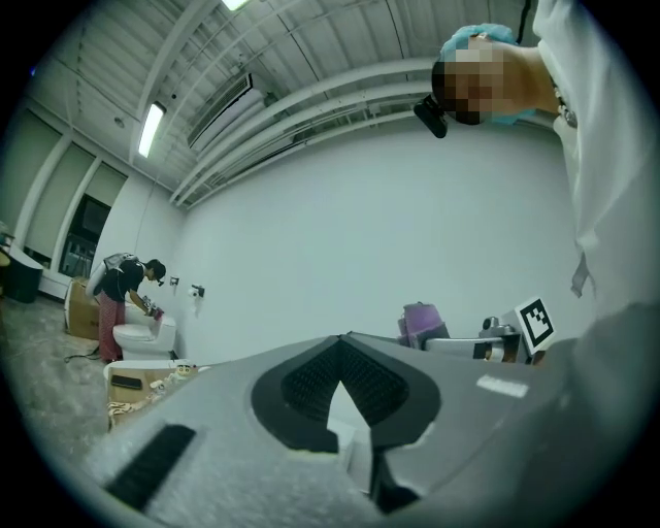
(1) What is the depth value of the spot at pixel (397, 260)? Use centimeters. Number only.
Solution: 75.1
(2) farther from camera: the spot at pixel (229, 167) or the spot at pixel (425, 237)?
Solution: spot at pixel (229, 167)
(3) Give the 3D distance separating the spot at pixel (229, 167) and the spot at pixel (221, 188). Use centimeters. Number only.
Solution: 45.9
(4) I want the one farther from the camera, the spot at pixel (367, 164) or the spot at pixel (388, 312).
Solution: spot at pixel (367, 164)
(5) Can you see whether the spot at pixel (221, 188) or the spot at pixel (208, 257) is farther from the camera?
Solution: spot at pixel (221, 188)
